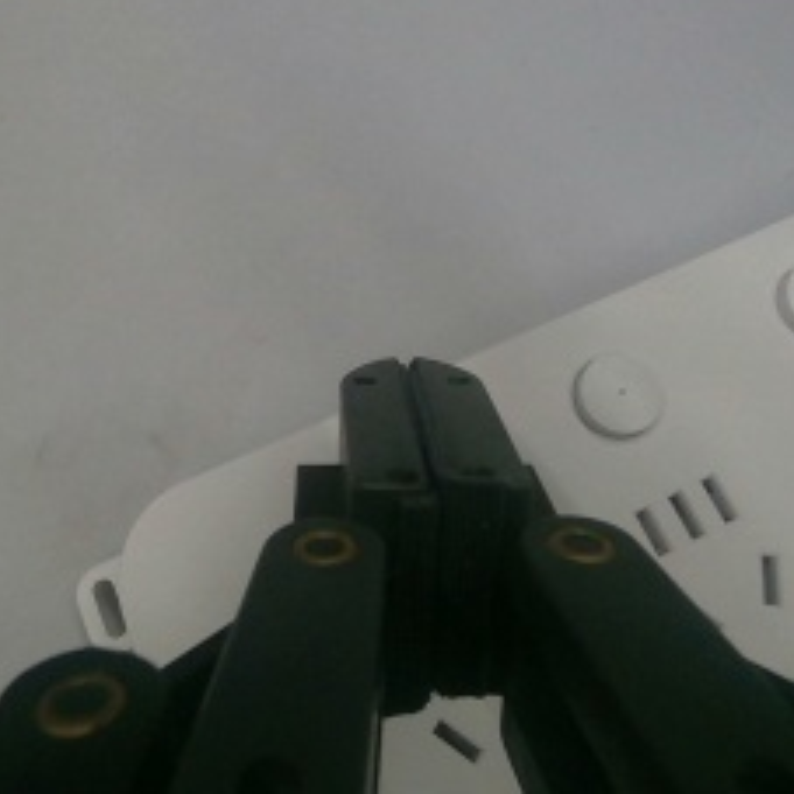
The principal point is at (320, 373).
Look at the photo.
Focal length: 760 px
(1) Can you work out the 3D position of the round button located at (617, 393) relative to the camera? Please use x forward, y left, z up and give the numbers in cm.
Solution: (12.9, -5.0, -0.3)
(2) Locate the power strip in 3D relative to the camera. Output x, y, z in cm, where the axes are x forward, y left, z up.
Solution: (12.9, -8.0, -0.6)
